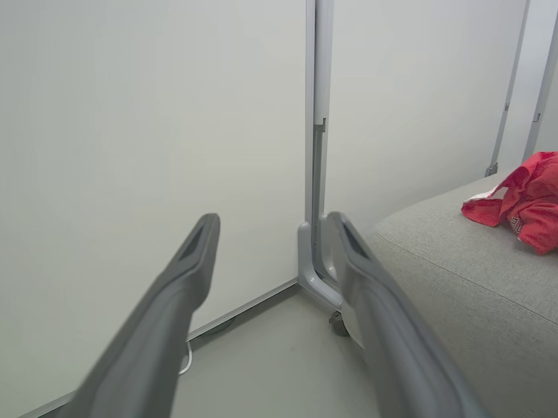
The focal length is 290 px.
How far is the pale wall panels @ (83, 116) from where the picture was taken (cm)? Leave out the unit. 41.3
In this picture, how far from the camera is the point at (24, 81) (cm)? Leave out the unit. 36.1
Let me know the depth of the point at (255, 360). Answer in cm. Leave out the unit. 66.3
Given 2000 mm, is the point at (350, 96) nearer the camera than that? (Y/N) Y.
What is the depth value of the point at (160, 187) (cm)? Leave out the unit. 51.3
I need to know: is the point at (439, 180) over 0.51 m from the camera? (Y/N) Y.
